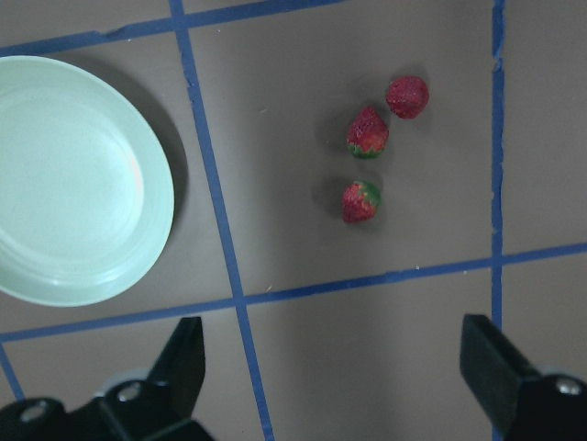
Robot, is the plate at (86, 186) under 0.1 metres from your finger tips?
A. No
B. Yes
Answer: A
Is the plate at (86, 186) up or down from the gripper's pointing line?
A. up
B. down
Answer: A
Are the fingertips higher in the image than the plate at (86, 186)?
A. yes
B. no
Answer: B
